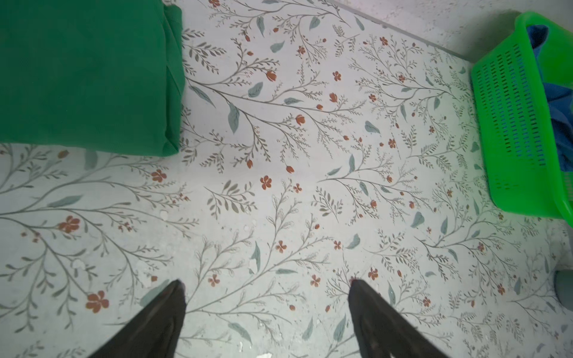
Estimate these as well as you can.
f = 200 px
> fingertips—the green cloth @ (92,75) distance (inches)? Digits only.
9.4
